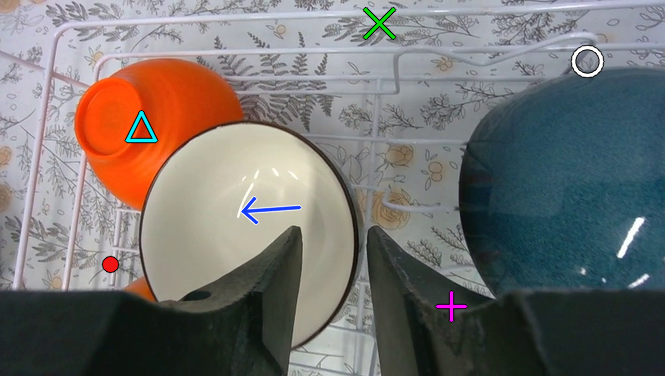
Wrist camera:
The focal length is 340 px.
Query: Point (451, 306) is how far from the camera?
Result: Point (451, 306) sits about 2.5 inches away.
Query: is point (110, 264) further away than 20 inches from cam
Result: no
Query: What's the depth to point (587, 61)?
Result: Point (587, 61) sits about 8.5 inches away.
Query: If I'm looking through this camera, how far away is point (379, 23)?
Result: I'd estimate 9.7 inches.
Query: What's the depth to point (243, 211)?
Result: 7.1 inches from the camera.
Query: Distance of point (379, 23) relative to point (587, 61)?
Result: 5.5 inches or so.
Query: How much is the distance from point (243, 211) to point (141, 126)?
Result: The distance is about 3.0 inches.
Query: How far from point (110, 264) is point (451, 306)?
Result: Around 12.0 inches, point to point.
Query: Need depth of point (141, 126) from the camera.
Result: It's about 7.3 inches away.
